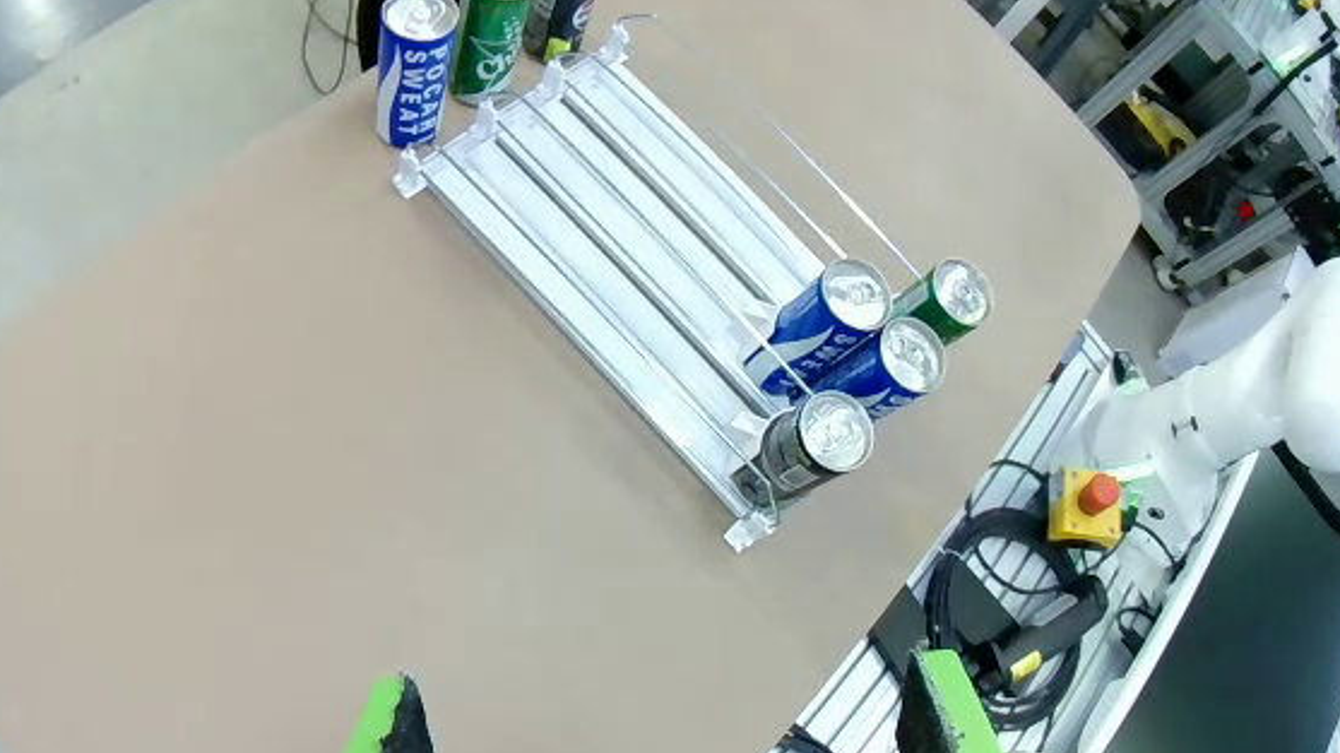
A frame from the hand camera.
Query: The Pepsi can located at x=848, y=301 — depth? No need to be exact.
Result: 53cm
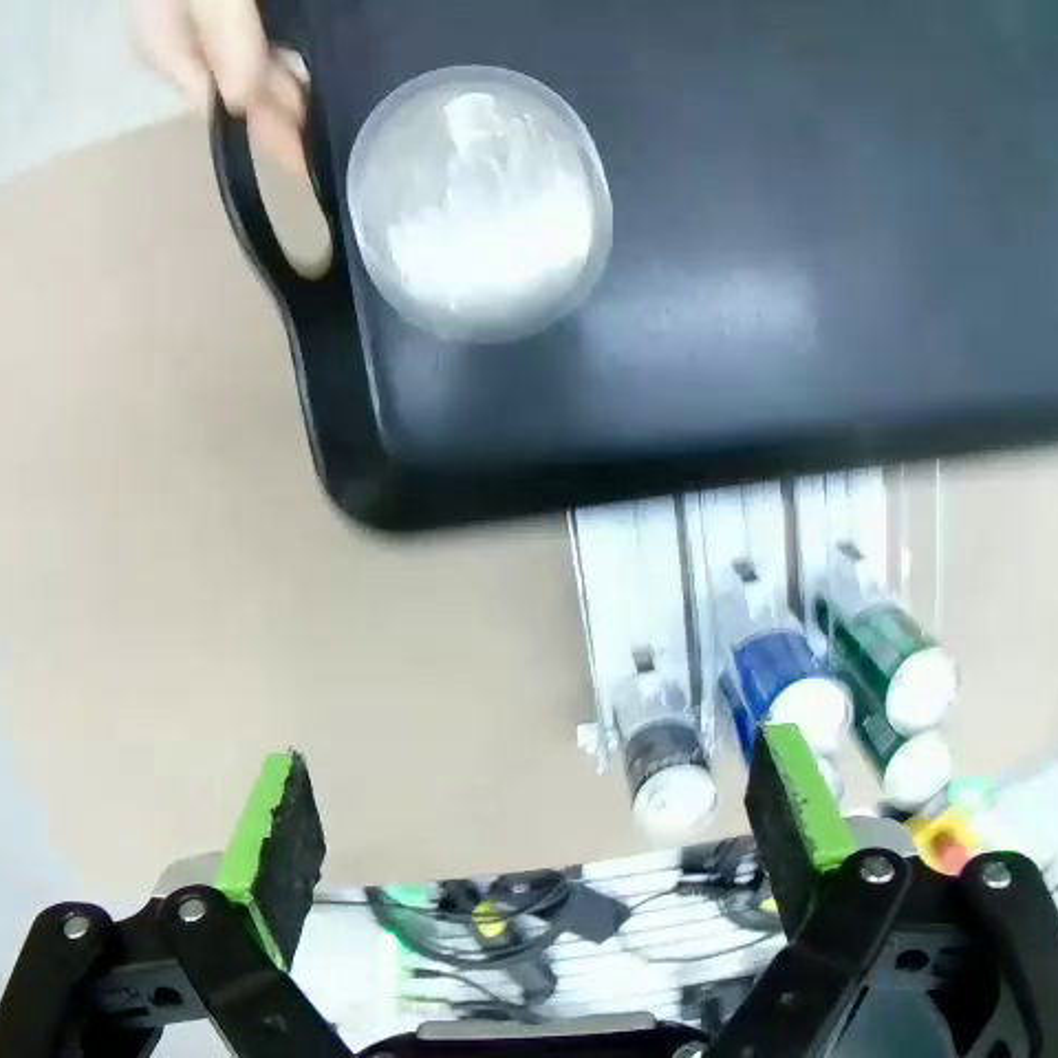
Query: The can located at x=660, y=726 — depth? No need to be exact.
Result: 47cm
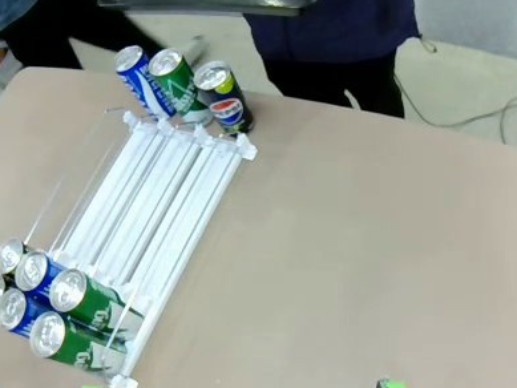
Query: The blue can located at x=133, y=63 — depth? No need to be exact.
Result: 66cm
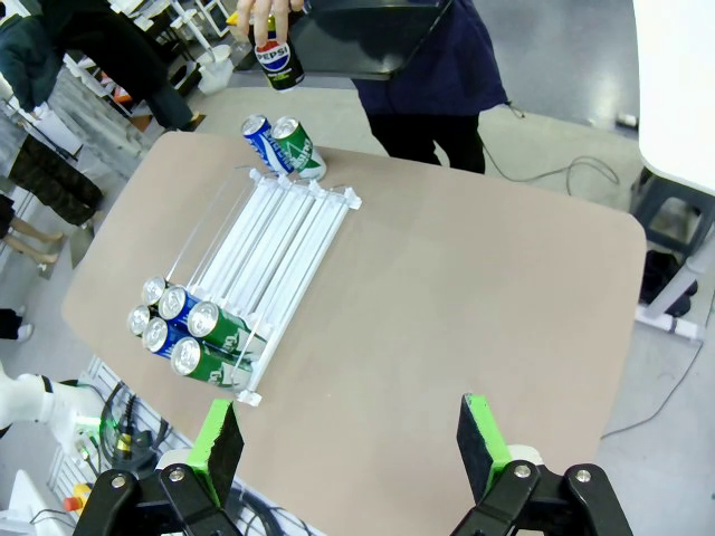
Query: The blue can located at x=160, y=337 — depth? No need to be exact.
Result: 53cm
